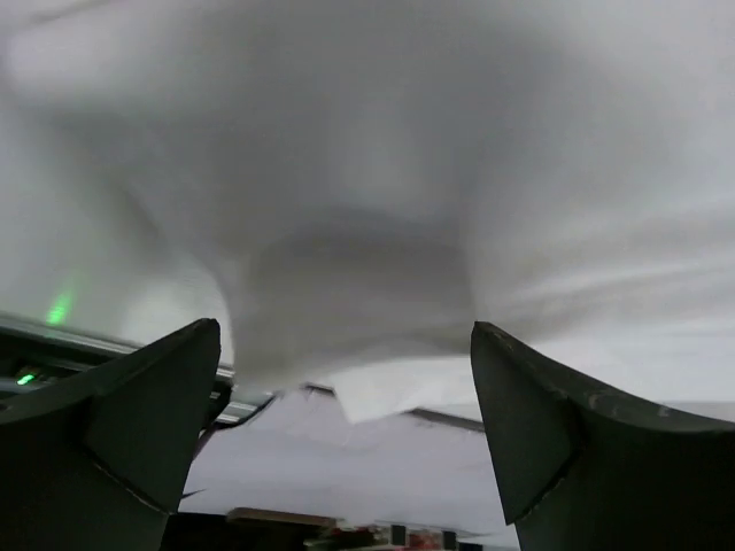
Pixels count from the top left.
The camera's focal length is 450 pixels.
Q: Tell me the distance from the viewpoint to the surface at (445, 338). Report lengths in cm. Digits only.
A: 19.8
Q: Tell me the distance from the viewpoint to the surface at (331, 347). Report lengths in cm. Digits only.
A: 21.0
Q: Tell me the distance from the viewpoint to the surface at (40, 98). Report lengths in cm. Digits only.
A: 10.9
